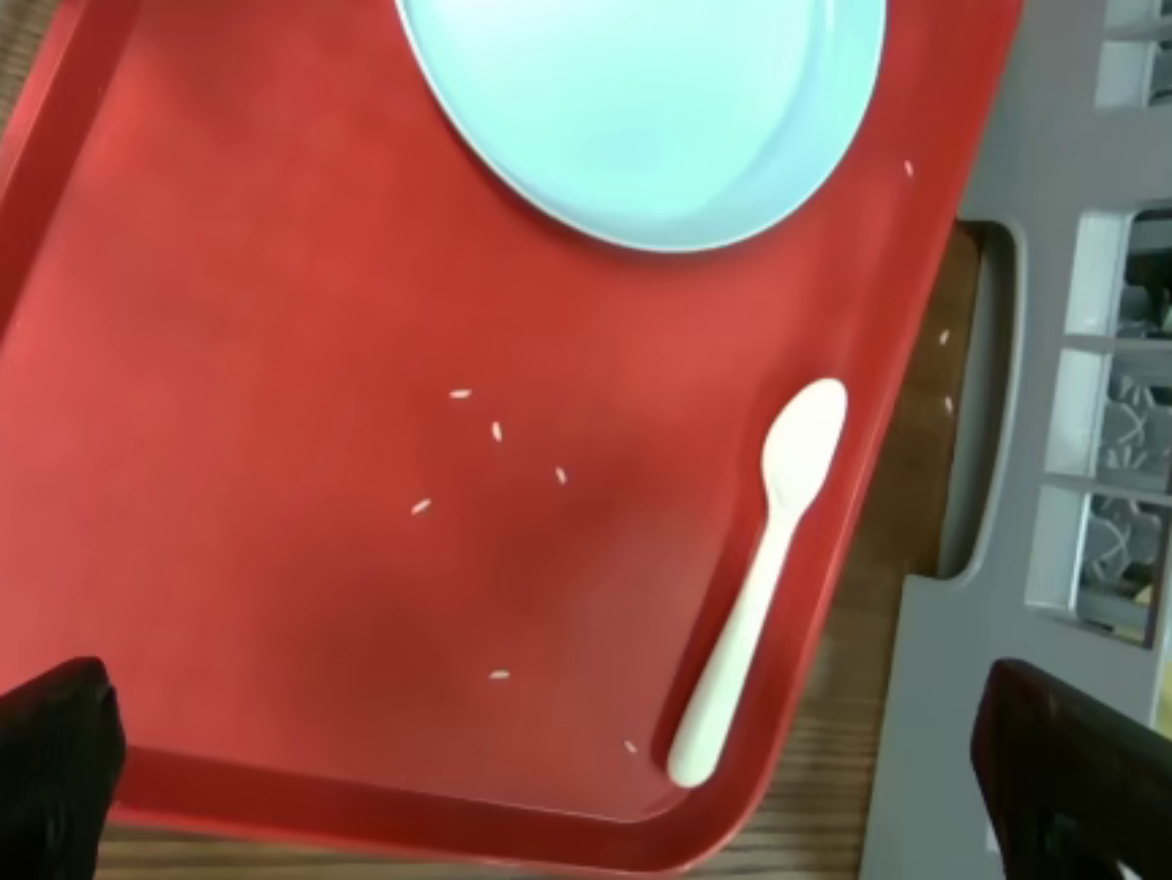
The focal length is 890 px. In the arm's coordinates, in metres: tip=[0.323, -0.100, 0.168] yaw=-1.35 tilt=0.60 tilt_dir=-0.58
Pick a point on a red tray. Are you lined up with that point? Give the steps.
Red tray: pixel (254, 268)
Where the gripper would land if it went straight down: (279, 473)
Gap right in the picture: about -0.007 m
Gap up in the picture: about 0.059 m
Picture right, in the arm's axes = (cos(yaw), sin(yaw)) = (cos(-1.35), sin(-1.35)) = (0.219, -0.976)
Picture up, in the arm's axes = (-sin(yaw), cos(yaw)) = (0.976, 0.219)
Move = gap right * picture right + gap up * picture up = -0.007 * (0.219, -0.976) + 0.059 * (0.976, 0.219) = (0.056, 0.020) m
New position = tip + move = (0.323, -0.100) + (0.056, 0.020) = (0.379, -0.080) m
Length of the move = sqrt(0.056^2 + 0.020^2) = 0.059 m
Lined up (within 0.02 m)? 0.059 >= 0.02, so no
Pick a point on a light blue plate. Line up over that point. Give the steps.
Light blue plate: pixel (647, 34)
Where the gripper would land if it went straight down: (279, 473)
Gap right in the picture: about 0.119 m
Gap up in the picture: about 0.142 m
Picture right, in the arm's axes = (cos(yaw), sin(yaw)) = (cos(-1.35), sin(-1.35)) = (0.219, -0.976)
Picture up, in the arm's axes = (-sin(yaw), cos(yaw)) = (0.976, 0.219)
Move = gap right * picture right + gap up * picture up = 0.119 * (0.219, -0.976) + 0.142 * (0.976, 0.219) = (0.165, -0.085) m
New position = tip + move = (0.323, -0.100) + (0.165, -0.085) = (0.488, -0.185) m
Length of the move = sqrt(0.165^2 + (-0.085)^2) = 0.186 m
Lined up before the move (within 0.02 m)? 0.186 >= 0.02, so no
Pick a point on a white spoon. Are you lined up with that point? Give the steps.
White spoon: pixel (805, 434)
Where the gripper would land if it went straight down: (279, 473)
Gap right in the picture: about 0.189 m
Gap up in the picture: about 0.006 m
Picture right, in the arm's axes = (cos(yaw), sin(yaw)) = (cos(-1.35), sin(-1.35)) = (0.219, -0.976)
Picture up, in the arm's axes = (-sin(yaw), cos(yaw)) = (0.976, 0.219)
Move = gap right * picture right + gap up * picture up = 0.189 * (0.219, -0.976) + 0.006 * (0.976, 0.219) = (0.047, -0.183) m
New position = tip + move = (0.323, -0.100) + (0.047, -0.183) = (0.370, -0.283) m
Length of the move = sqrt(0.047^2 + (-0.183)^2) = 0.189 m
Lined up (within 0.02 m)? 0.189 >= 0.02, so no
